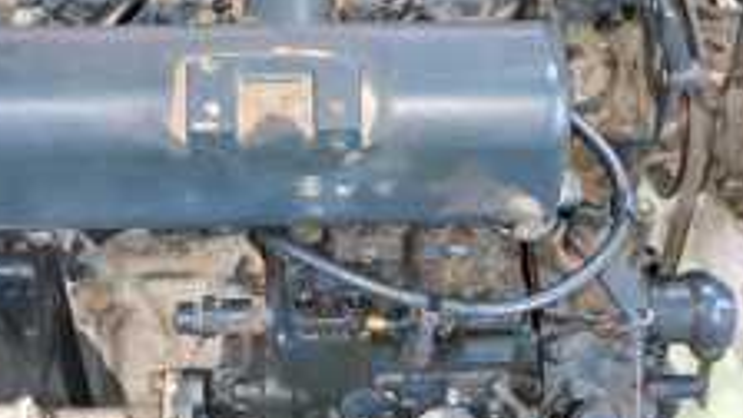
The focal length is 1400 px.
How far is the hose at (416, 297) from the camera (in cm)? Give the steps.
Opposite edges: (282, 258), (602, 133)
Actual size ≈ 16.7 cm
Size in the image = √((602 − 282)² + (258 − 133)²) = 344 px
Depth = focal length × actual size / size in the image = 1400 × 16.7 / 344 = 68.0 cm
